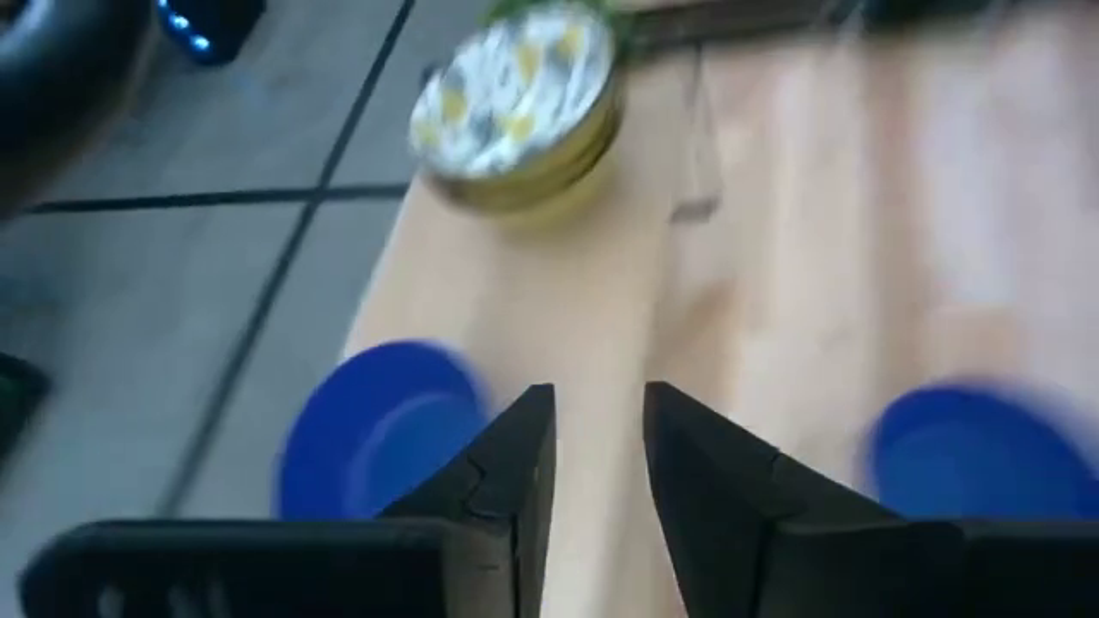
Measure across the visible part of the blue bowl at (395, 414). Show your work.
Physical size: about 11.9 cm
Edges: (277, 509), (459, 360)
Size in pixels = sqrt((459 - 277)^2 + (509 - 360)^2) = 235 px
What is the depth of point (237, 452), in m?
1.502
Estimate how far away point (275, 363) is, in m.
1.624
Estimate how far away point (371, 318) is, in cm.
38.2
